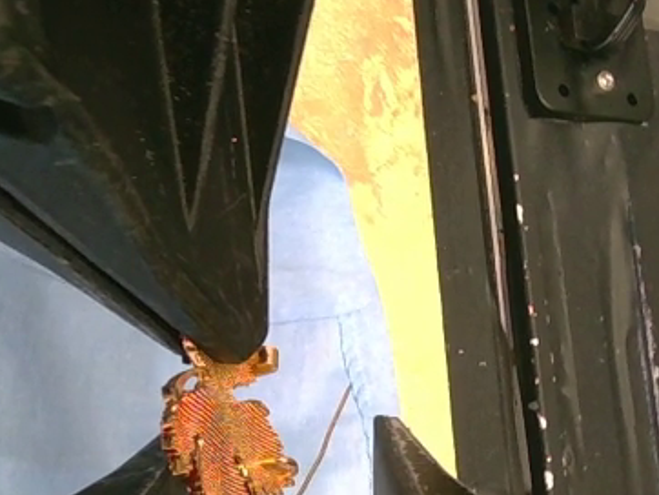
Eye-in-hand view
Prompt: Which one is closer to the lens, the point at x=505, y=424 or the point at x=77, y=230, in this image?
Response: point at x=77, y=230

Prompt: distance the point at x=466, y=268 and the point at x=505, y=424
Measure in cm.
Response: 6.8

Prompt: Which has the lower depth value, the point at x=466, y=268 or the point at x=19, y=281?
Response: point at x=19, y=281

